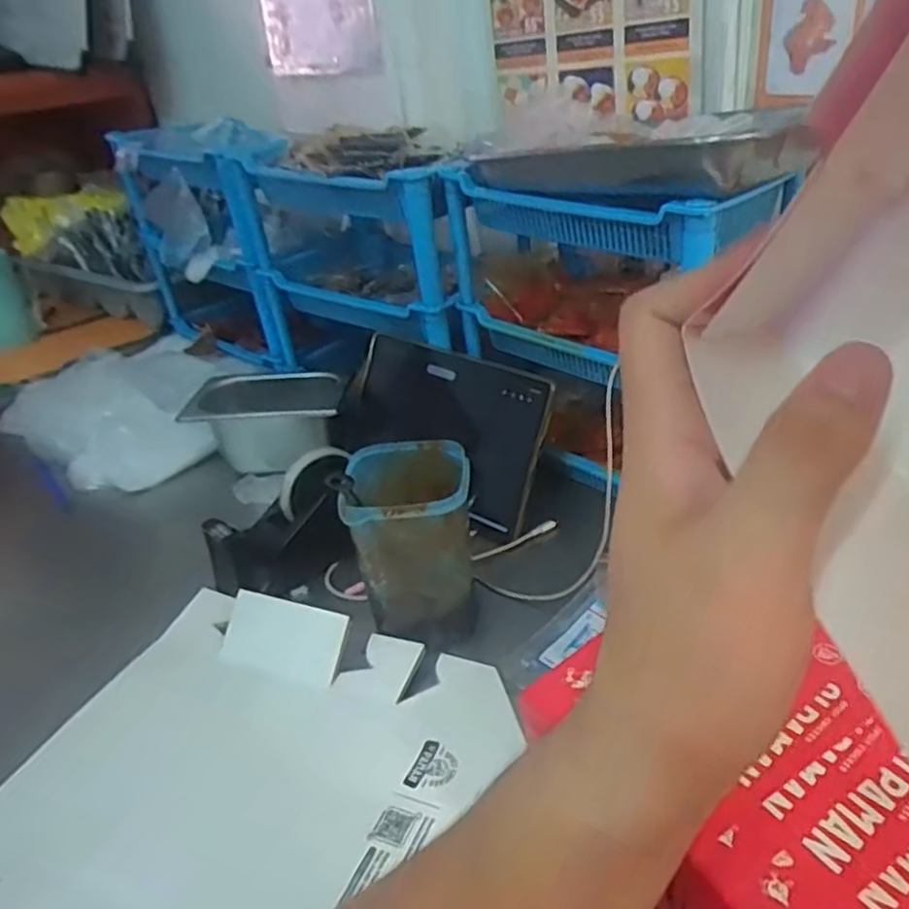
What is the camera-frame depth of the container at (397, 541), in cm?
60.2
